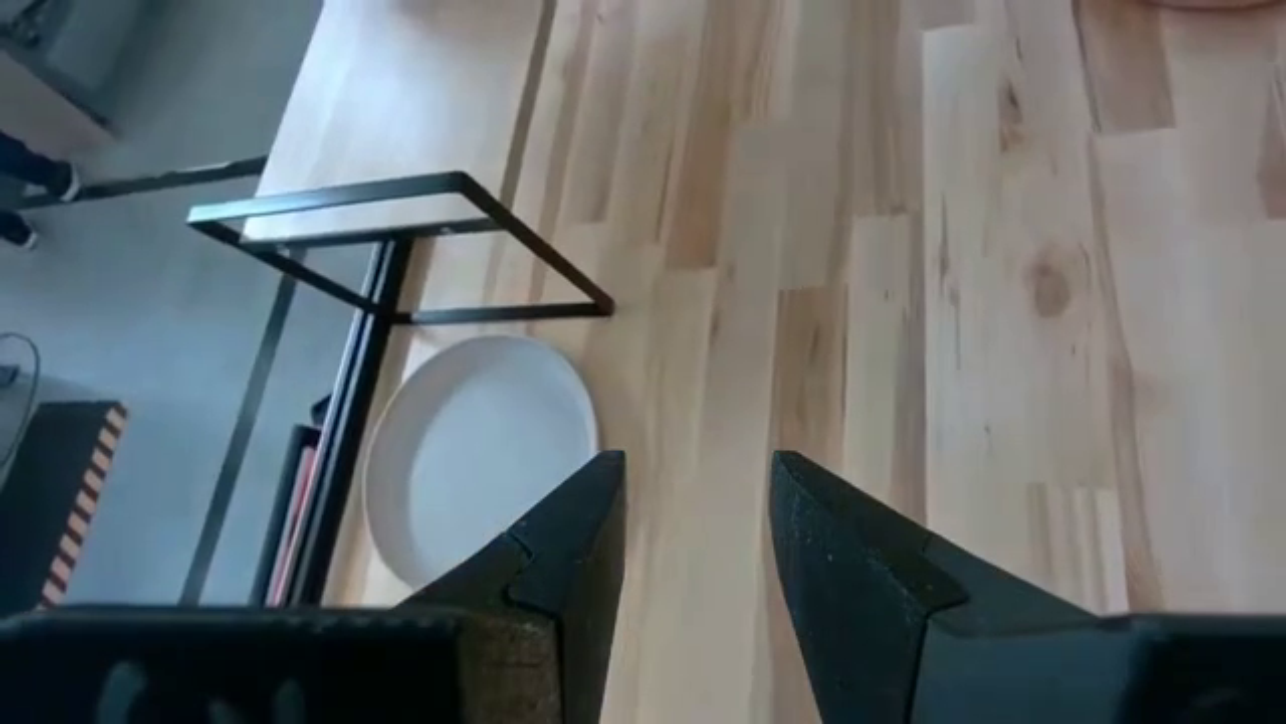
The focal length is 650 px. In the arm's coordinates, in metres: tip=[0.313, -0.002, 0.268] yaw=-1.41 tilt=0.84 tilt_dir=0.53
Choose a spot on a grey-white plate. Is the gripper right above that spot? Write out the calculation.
Grey-white plate: at (483, 453)
Where the gripper would land: (864, 601)
Gap right in the picture ≈ -0.247 m
Gap up in the picture ≈ 0.106 m
Picture right, in the arm's axes = (cos(yaw), sin(yaw)) = (cos(-1.41), sin(-1.41)) = (0.160, -0.987)
Picture up, in the arm's axes = (-sin(yaw), cos(yaw)) = (0.987, 0.160)
Move = gap right × picture right + gap up × picture up = -0.247 × (0.160, -0.987) + 0.106 × (0.987, 0.160) = (0.065, 0.261) m
New position = tip + move = (0.313, -0.002) + (0.065, 0.261) = (0.378, 0.259) m
Distance to move = √(0.065² + 0.261²) = 0.269 m
Lined up (within 0.02 m)? 0.269 ≥ 0.02, so no
